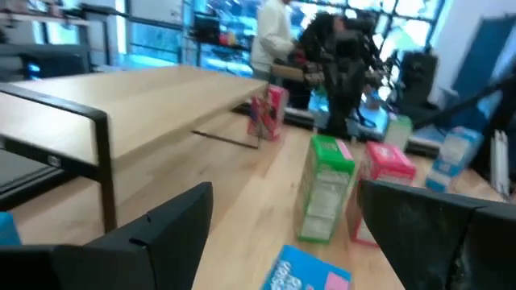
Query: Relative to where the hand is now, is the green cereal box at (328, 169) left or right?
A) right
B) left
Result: A
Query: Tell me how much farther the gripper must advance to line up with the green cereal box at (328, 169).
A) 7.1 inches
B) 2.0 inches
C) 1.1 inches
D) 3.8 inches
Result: A
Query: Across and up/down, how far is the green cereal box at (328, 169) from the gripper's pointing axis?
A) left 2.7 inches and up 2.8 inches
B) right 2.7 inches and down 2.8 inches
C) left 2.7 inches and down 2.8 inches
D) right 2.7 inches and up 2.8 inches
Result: B
